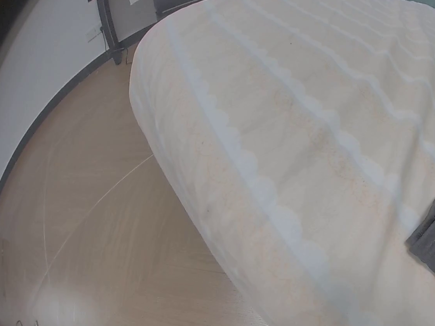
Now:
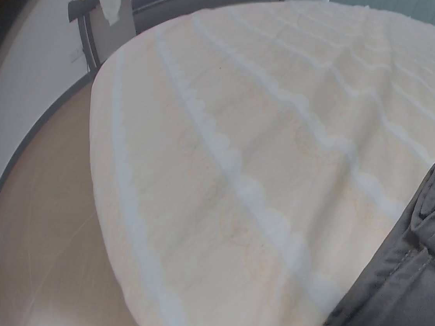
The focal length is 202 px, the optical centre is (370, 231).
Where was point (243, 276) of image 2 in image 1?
[352, 200]
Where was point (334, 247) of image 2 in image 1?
[413, 188]
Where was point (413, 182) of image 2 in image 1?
out of view
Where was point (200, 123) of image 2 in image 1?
[291, 86]
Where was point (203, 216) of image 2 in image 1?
[313, 155]
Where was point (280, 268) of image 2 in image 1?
[378, 198]
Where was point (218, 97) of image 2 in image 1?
[299, 67]
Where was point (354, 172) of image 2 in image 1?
[420, 139]
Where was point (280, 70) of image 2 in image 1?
[345, 52]
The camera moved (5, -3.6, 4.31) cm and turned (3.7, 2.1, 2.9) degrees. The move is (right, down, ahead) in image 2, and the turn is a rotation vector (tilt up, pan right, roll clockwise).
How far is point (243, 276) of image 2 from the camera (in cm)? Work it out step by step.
In image 1: (352, 200)
Lens distortion: too large to triangulate
Depth by eye ≈ 9.7 cm
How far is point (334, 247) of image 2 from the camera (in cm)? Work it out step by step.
In image 1: (413, 188)
Lens distortion: small
Without the rotation = (413, 188) rotated by (-3.7, -2.1, -2.9) degrees = (403, 200)
Disparity in x = 403 - 334 = 69 px
Pixels from centre = 403 - 370 = 33 px
Depth = (focal length · move right - pixels from centre · move ahead) / disparity = (202 · 5 - 33 · 4.31) / 69 = (1010 - 142.23) / 69 = 867.77 / 69 = 12.6 cm
